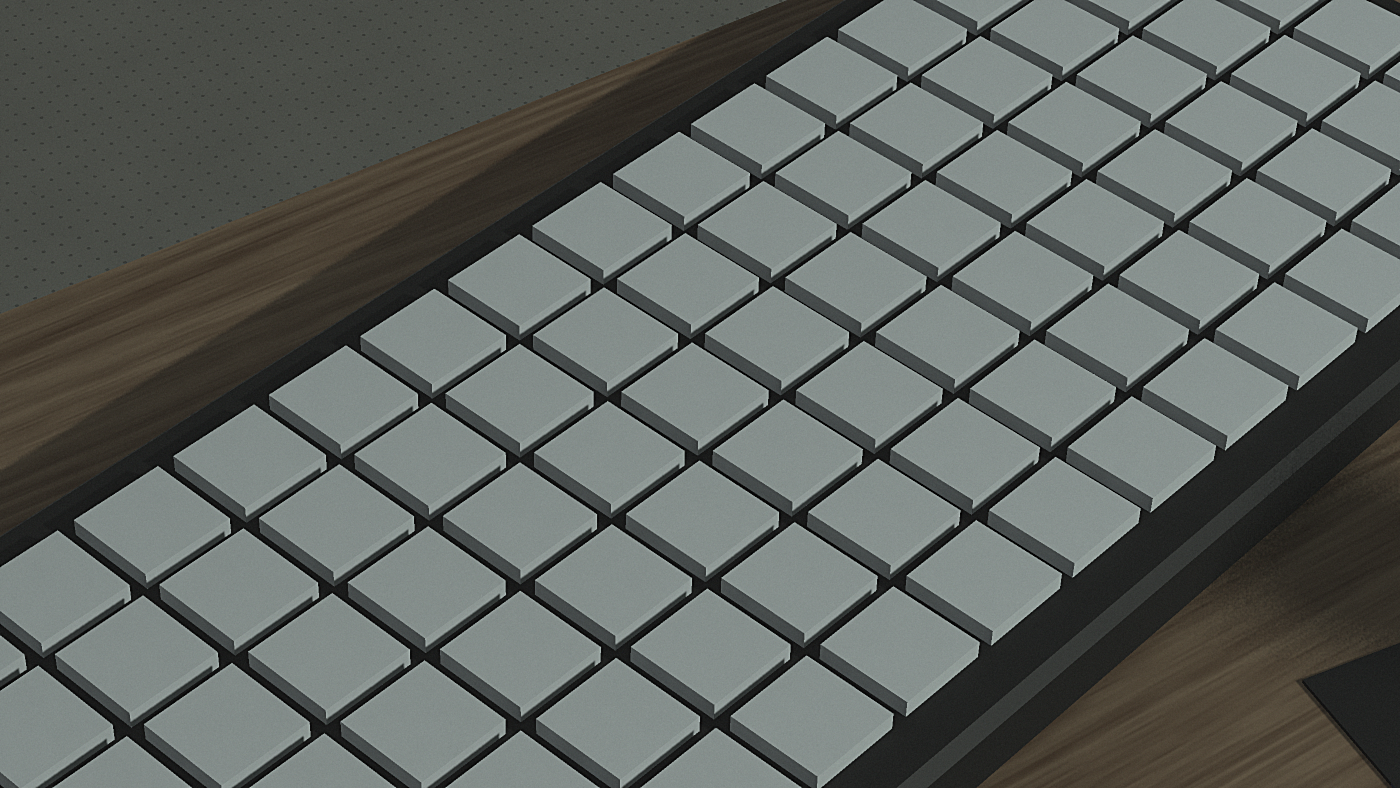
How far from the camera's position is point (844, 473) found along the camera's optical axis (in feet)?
1.630

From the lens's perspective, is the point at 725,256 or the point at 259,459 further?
the point at 725,256

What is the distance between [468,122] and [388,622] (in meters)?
1.270

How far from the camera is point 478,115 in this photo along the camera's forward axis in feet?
5.680

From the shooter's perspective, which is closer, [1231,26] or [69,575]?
[69,575]

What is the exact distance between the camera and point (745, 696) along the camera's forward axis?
0.463 meters

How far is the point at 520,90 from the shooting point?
174.8cm

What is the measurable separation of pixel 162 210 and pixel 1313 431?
1.219m

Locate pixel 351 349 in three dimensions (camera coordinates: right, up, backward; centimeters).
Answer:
(-5.4, 0.7, -51.1)

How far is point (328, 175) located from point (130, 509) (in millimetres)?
1218

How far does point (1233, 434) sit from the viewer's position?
0.503 meters

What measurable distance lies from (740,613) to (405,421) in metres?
0.064

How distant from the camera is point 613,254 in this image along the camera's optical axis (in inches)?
20.87

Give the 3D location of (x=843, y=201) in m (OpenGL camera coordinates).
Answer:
(0.024, 0.032, -0.542)

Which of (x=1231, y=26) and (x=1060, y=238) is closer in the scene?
(x=1060, y=238)

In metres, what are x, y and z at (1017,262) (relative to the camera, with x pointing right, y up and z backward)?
(0.051, 0.021, -0.531)

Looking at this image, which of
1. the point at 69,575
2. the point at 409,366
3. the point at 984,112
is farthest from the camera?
the point at 984,112

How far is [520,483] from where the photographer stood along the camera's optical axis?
490 mm

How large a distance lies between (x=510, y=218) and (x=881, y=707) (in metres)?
0.123

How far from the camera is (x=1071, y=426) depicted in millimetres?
504

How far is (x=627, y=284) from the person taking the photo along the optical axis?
1.721 feet

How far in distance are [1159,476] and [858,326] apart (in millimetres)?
56

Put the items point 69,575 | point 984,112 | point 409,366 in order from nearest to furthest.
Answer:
1. point 69,575
2. point 409,366
3. point 984,112
